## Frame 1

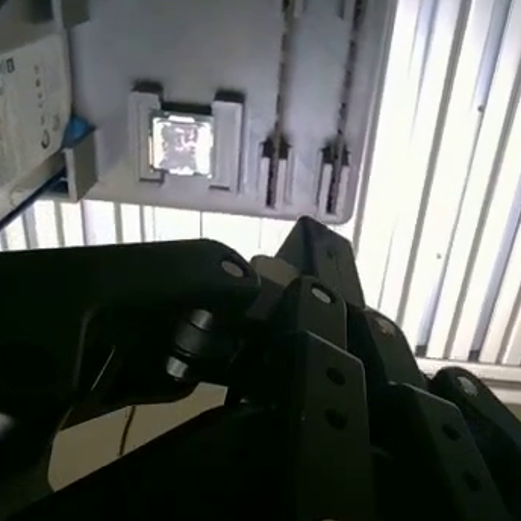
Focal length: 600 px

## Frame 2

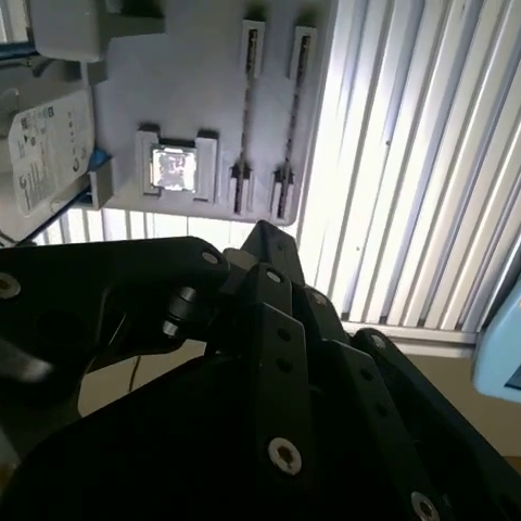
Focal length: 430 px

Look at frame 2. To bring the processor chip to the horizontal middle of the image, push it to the right.
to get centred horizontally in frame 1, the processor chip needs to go right.
